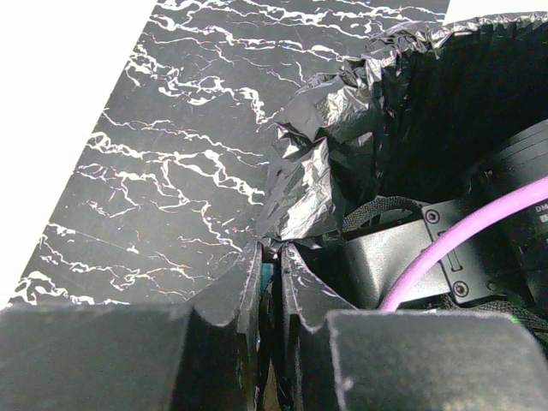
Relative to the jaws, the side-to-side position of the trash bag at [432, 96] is 0.086 meters to the right.
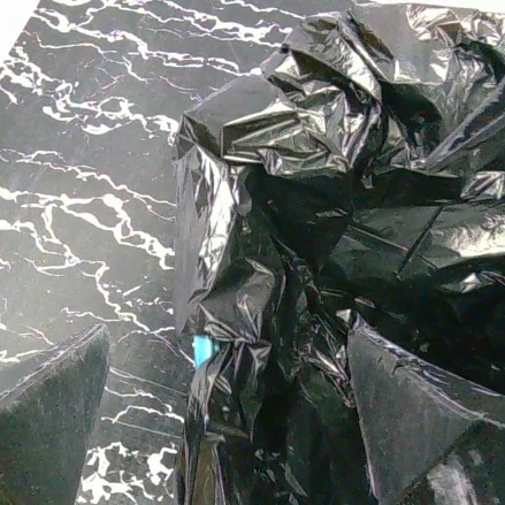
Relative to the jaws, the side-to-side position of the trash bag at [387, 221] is 0.091 meters to the right.
